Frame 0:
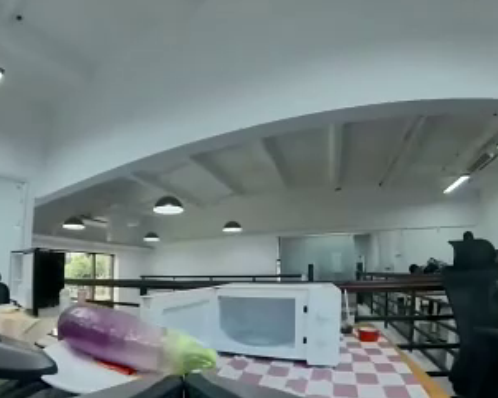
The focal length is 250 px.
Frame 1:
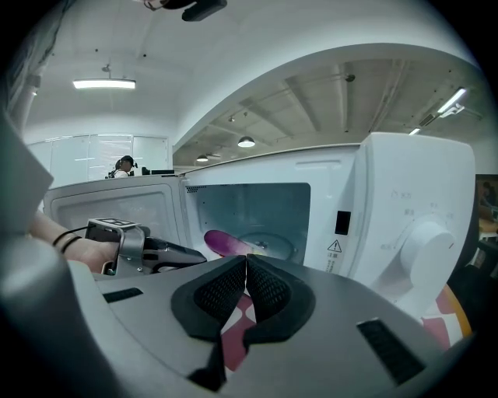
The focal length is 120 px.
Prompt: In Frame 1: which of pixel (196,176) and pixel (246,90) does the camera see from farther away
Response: pixel (246,90)

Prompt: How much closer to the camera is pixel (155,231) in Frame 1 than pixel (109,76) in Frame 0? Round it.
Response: 254 cm

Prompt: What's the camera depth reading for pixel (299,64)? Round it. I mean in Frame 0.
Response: 201 cm

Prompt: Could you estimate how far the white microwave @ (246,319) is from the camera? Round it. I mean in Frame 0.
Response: 85 cm

